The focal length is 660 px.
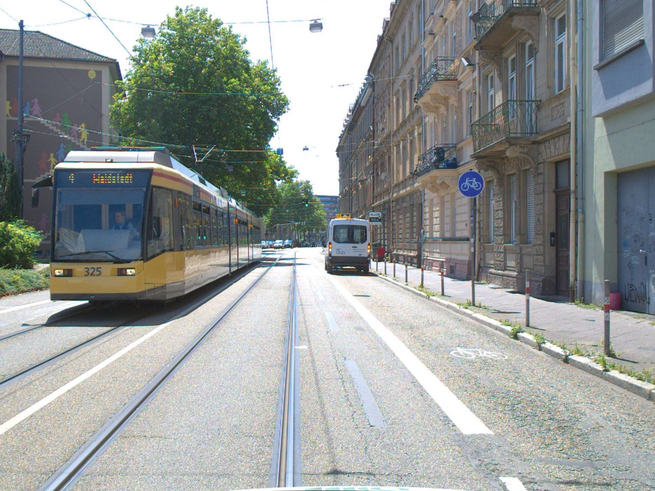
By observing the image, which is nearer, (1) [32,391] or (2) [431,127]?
(1) [32,391]

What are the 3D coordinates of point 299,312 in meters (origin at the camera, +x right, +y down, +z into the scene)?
(-0.61, 1.38, 14.28)

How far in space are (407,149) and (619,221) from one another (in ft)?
83.7

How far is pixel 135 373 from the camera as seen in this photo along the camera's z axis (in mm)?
7718

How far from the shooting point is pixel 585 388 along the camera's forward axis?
7.29m

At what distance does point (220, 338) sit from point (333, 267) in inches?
840

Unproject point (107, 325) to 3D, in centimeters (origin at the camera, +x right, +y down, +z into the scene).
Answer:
(-409, 140, 1221)

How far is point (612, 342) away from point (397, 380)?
13.7 ft

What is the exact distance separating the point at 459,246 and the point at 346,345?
17.7 meters

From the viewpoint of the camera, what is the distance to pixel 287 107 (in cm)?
5093

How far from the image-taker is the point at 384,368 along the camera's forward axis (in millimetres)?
8163

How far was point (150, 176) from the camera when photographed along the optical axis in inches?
539

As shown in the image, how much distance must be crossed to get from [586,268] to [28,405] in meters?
12.6

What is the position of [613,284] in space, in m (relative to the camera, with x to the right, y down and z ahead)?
(6.16, 0.81, 14.28)

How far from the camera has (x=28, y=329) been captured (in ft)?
37.8

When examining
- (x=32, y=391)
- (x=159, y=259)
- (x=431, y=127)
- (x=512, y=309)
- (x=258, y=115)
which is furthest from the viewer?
(x=258, y=115)

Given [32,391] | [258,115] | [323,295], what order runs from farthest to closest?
[258,115] → [323,295] → [32,391]

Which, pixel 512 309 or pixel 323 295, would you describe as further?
pixel 323 295

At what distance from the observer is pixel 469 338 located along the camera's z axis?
1091cm

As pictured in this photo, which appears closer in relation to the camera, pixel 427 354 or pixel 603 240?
pixel 427 354

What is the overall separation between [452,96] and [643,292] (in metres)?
15.2

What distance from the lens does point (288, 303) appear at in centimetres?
1661

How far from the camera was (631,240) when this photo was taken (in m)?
13.8
